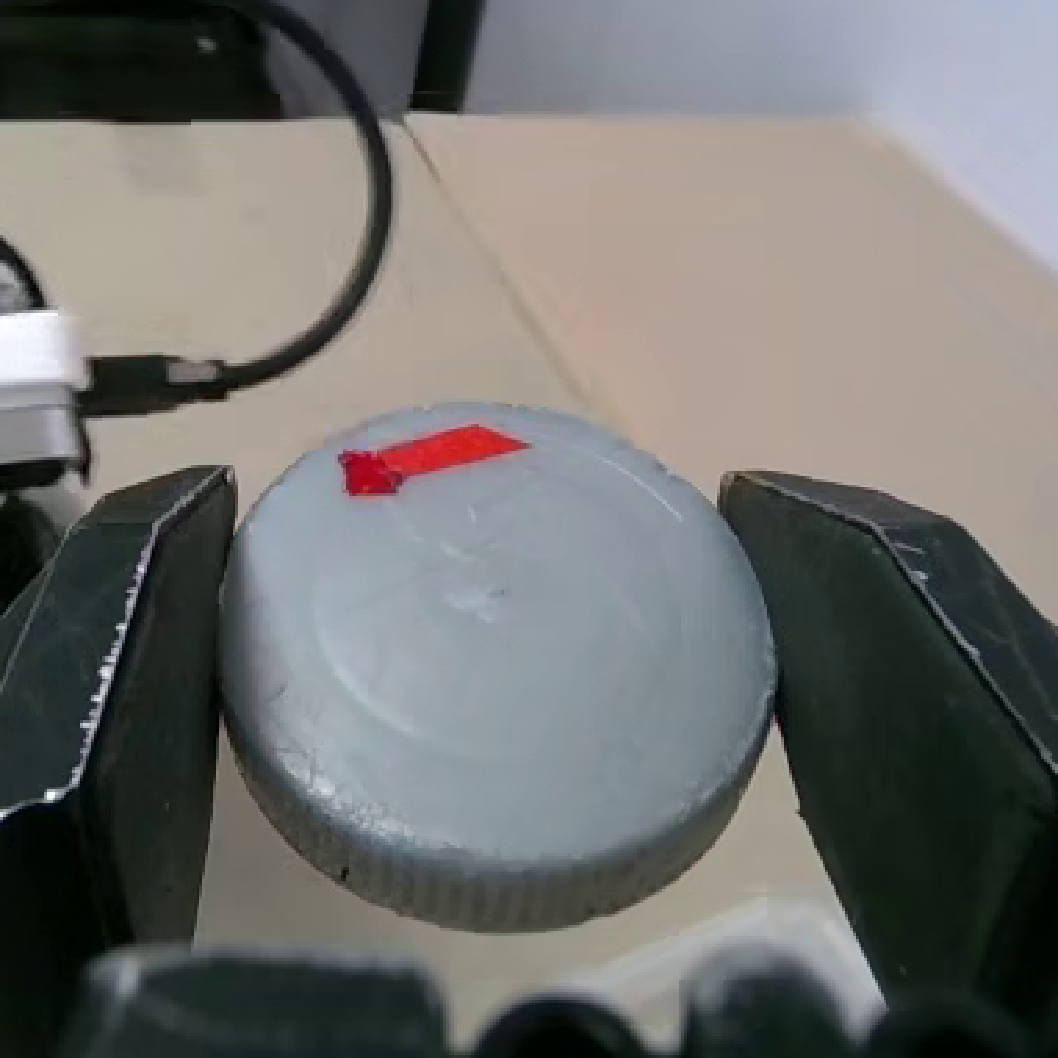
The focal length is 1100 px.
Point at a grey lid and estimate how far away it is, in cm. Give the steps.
Pixel: (502, 668)
Edges: (222, 667), (774, 667)
Size in the image = 774 - 222 = 552 px
True size ≈ 4.3 cm
Depth = focal length × true size / size in the image = 1100 × 4.3 / 552 = 8.6 cm
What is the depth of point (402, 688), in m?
0.08
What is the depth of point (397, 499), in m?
0.10
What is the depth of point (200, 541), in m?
0.08
